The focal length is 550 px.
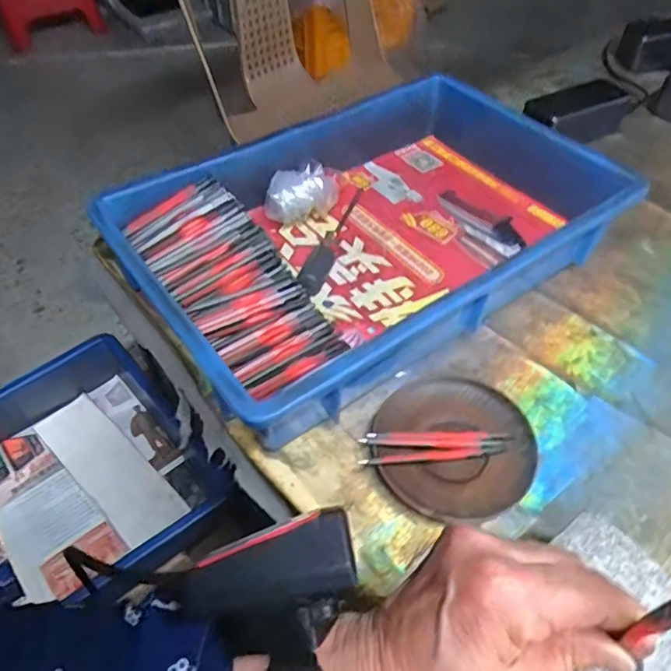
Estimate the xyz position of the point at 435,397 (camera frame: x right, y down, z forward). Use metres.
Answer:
(0.078, 0.048, 0.426)

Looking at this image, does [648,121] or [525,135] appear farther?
[648,121]

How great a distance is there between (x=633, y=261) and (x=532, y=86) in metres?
0.37

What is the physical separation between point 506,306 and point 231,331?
0.819 ft

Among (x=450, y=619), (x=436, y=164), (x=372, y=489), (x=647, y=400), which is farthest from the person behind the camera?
(x=436, y=164)

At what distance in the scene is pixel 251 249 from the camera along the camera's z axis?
1.538ft

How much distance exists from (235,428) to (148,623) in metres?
0.19

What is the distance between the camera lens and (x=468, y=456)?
393 millimetres

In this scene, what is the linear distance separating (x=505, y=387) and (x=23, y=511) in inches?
20.64

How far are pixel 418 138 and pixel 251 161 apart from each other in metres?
0.24

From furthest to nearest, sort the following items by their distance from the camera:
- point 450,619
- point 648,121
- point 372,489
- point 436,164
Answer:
1. point 648,121
2. point 436,164
3. point 372,489
4. point 450,619

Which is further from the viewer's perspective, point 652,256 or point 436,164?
point 436,164

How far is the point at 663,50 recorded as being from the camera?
2.509 feet

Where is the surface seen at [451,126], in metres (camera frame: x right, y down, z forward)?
(0.139, -0.250, 0.654)

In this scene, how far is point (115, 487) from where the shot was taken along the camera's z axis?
0.62m

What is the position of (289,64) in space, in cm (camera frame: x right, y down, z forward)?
(-8.6, -51.0, 102.8)

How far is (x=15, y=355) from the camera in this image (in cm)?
119.2

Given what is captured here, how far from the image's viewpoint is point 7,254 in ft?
3.81

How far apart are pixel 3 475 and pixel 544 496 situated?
0.58 m

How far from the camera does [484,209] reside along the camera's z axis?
0.58m

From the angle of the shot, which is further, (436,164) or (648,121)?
(648,121)

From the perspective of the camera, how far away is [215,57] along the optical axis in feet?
4.83

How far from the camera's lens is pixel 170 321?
1.412 ft
